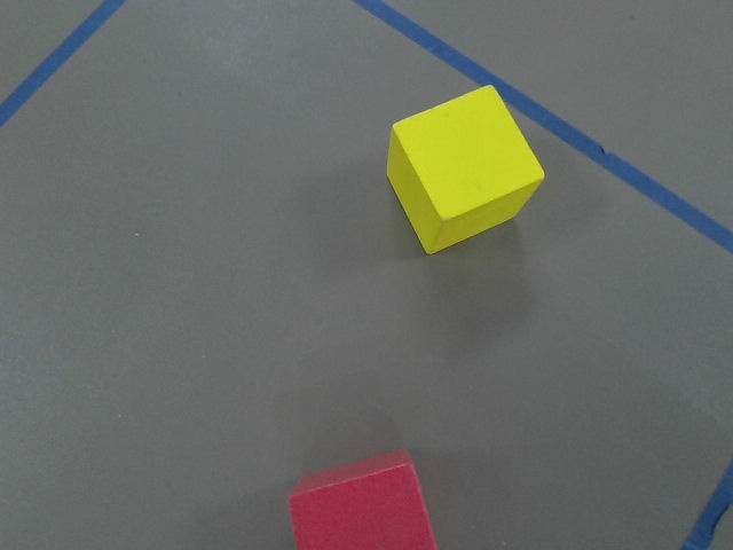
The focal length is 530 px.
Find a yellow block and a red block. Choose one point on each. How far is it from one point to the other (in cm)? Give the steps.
Yellow block: at (464, 169), depth ~ 22.5 cm
Red block: at (361, 504), depth ~ 20.1 cm
Offset across the image ~ 13.9 cm
Depth offset = 22.5 - 20.1 = 2.4 cm
Straight-line distance = sqrt(offset across the image**2 + depth offset**2) = sqrt(13.9**2 + 2.4**2) = 14.1 cm
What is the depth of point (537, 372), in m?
0.256
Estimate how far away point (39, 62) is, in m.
0.295
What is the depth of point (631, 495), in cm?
24.4
